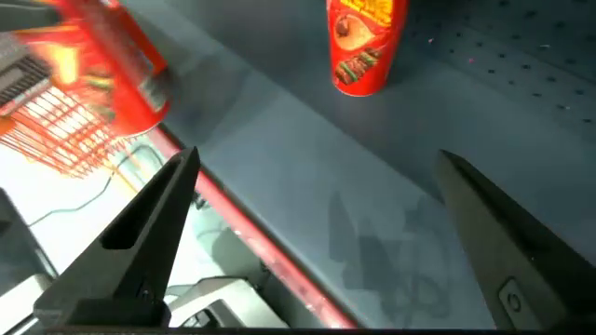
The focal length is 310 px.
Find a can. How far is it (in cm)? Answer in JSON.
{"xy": [367, 21], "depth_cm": 27.3}
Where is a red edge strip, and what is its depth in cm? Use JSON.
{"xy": [333, 319], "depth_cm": 28.7}
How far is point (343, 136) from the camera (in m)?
0.368
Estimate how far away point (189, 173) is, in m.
0.110
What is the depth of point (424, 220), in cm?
31.5
